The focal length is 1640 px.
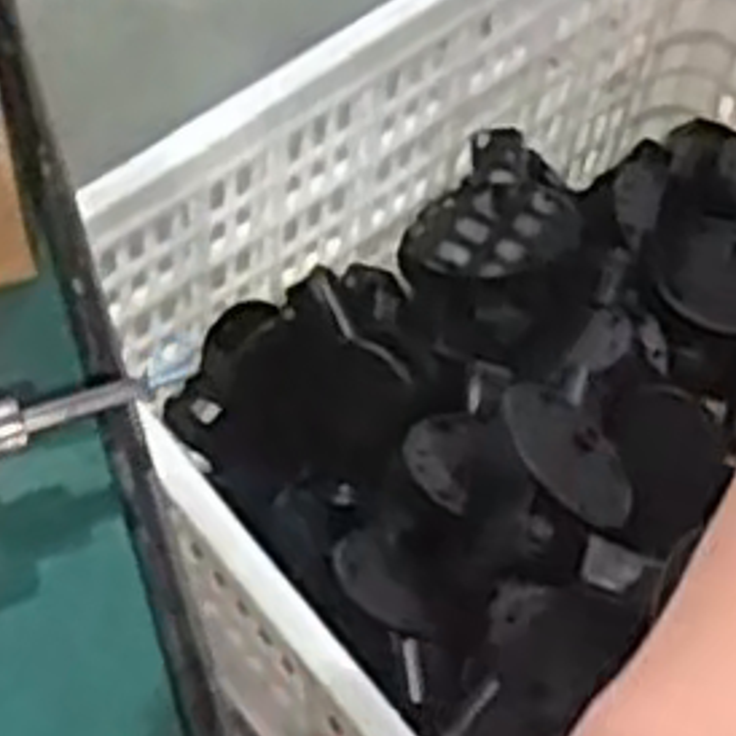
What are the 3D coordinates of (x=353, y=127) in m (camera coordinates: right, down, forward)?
(-0.009, -0.153, 1.040)

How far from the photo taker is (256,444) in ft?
3.59

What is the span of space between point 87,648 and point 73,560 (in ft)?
0.07

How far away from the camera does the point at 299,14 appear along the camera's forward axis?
5.261 feet

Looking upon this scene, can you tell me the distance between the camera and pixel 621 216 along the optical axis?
1.19 m

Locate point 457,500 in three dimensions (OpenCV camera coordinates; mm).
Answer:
(52, 77, 995)

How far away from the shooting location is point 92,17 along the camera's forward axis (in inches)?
61.89

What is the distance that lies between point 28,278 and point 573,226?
763 mm

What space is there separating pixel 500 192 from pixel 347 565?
287mm

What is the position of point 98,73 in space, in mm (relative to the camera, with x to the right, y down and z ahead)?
(-264, -288, 1579)

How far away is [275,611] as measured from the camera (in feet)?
2.60

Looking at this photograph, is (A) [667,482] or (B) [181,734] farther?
(A) [667,482]

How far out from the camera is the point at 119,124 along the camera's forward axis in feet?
5.19

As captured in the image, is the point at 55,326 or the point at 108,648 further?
the point at 55,326

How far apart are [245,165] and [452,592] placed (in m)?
0.28

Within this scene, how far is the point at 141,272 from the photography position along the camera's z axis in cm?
97.2

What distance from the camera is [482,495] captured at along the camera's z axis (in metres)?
0.99

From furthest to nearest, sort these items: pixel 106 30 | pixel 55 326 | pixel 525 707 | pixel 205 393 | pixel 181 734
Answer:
1. pixel 106 30
2. pixel 205 393
3. pixel 525 707
4. pixel 55 326
5. pixel 181 734

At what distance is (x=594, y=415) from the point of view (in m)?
1.03

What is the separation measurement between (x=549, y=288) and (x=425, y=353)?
94 mm

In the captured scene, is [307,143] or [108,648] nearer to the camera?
[108,648]

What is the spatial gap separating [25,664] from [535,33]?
2.760ft

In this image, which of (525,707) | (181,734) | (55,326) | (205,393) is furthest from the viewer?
(205,393)
